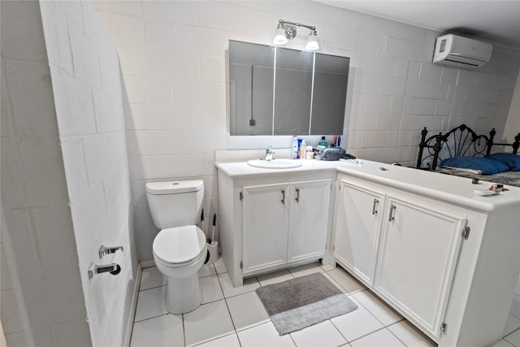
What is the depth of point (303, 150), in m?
2.283
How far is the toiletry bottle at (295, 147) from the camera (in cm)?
228.5
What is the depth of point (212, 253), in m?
2.105
